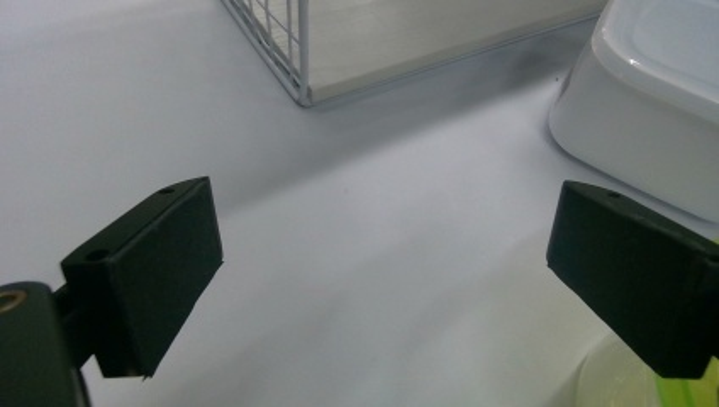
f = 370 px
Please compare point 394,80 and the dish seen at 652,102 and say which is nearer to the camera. dish seen at 652,102
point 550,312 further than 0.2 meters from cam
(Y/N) N
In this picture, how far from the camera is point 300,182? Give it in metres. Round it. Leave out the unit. 0.18
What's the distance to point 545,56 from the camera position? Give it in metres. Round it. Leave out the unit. 0.27
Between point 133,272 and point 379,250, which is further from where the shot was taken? point 379,250
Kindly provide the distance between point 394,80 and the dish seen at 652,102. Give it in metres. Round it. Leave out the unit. 0.14
